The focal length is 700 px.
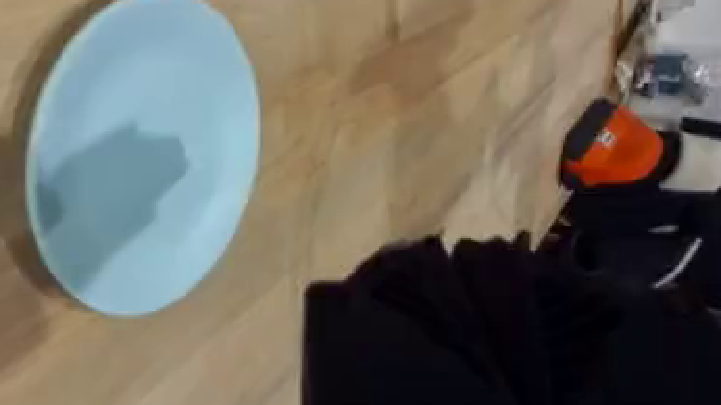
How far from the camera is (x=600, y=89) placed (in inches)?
42.84

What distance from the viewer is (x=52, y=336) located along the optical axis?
22.3 cm

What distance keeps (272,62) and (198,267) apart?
3.82 inches

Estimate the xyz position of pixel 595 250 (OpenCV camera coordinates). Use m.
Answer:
(0.600, 0.124, 1.883)

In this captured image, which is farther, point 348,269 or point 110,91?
point 348,269

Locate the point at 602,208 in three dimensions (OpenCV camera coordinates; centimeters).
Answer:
(59.6, 1.4, 181.1)

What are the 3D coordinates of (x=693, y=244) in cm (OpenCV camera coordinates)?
(85.1, 10.9, 190.4)

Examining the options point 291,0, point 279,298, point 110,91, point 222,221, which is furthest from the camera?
point 279,298

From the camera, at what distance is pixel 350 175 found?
400 millimetres

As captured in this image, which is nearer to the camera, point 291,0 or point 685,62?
point 291,0

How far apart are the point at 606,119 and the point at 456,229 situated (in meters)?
0.488

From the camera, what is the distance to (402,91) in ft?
1.444

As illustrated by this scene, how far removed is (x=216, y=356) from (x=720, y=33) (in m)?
2.545

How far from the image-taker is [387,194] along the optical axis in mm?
452

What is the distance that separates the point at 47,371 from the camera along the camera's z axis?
22.4cm

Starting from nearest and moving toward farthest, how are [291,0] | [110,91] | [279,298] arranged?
1. [110,91]
2. [291,0]
3. [279,298]

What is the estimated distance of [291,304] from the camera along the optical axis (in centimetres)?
36.8

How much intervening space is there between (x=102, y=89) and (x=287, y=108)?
119 mm

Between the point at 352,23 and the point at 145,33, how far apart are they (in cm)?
15.7

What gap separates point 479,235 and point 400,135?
0.800 feet

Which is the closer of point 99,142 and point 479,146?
point 99,142

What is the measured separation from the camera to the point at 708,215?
1.863 meters

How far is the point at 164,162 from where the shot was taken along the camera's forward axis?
24.9 centimetres
